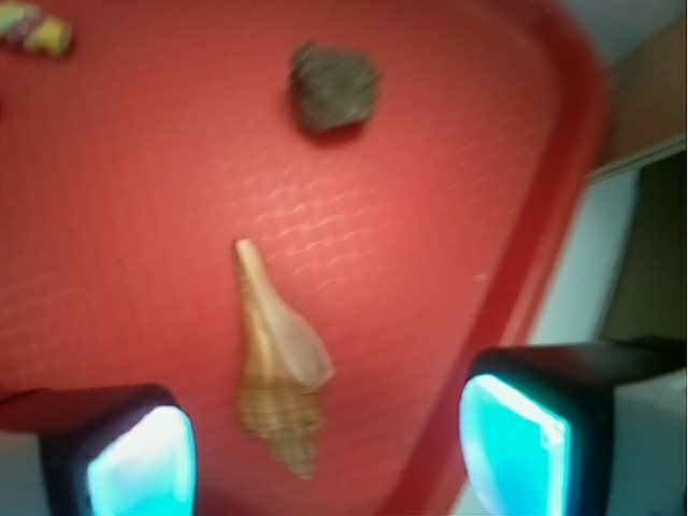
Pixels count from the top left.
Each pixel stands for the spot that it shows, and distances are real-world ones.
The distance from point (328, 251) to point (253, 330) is 4.5 centimeters.
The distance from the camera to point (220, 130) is 14.4 centimeters.
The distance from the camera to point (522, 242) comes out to 15.4 centimeters.
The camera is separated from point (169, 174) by 14.0 centimeters.
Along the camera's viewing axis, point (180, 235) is 13.9 centimeters out.
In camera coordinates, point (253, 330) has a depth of 12.5 centimeters.
